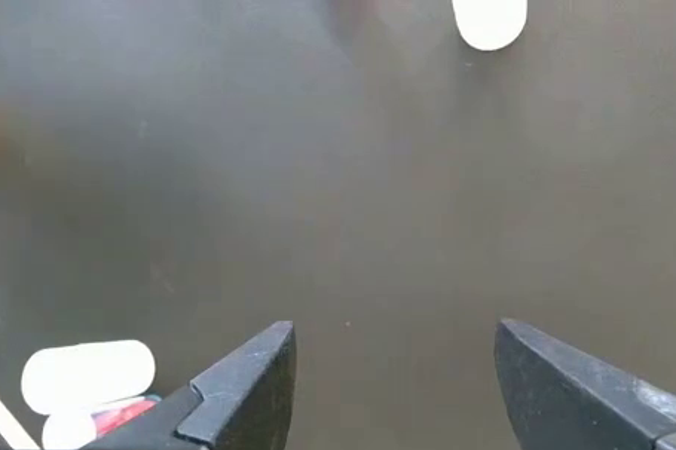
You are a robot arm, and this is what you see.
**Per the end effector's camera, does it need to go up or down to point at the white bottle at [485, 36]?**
Move up in the image.

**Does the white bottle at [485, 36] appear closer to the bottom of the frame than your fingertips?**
No.

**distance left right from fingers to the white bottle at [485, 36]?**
Something like 4.9 cm right.

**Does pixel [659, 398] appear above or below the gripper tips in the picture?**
Pixel [659, 398] appears below the gripper tips in the picture.

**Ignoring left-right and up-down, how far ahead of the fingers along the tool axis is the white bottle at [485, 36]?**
It's 16.5 cm.

